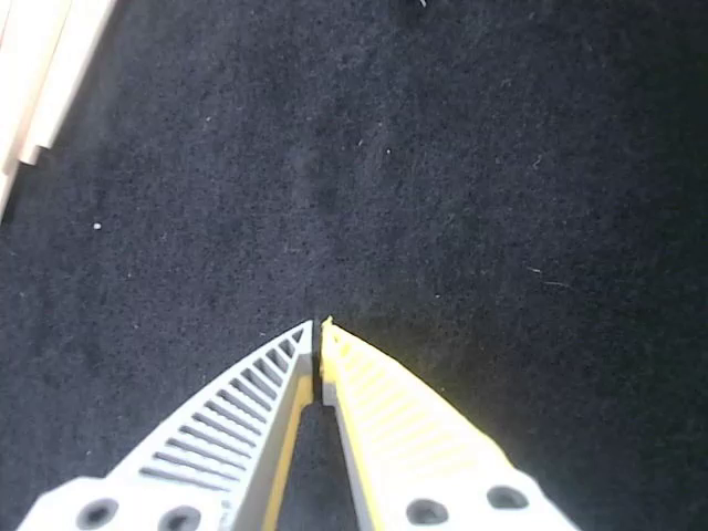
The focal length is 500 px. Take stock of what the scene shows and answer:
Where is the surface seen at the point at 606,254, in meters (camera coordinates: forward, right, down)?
(0.132, 0.069, -0.001)

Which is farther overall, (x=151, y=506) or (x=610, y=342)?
(x=610, y=342)

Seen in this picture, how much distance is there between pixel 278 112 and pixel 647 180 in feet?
0.34

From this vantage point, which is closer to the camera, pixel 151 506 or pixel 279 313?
pixel 151 506

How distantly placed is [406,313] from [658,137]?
0.265 feet

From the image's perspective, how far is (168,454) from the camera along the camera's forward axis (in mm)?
86

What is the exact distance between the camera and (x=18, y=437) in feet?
0.50

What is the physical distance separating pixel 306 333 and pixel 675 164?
105mm

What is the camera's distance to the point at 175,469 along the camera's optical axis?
83 millimetres

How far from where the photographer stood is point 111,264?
151 millimetres

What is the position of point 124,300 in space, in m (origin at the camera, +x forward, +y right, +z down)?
(0.149, -0.064, 0.012)

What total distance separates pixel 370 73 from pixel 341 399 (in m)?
0.09

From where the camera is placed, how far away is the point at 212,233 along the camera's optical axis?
14.7cm

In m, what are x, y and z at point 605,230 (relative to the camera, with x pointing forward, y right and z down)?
(0.132, 0.069, -0.007)

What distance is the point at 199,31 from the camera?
0.501 ft

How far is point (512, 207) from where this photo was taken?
0.446 feet

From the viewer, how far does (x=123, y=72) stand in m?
0.15

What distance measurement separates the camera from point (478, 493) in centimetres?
7.3

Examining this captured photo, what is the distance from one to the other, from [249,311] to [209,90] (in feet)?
0.22

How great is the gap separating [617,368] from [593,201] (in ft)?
0.14
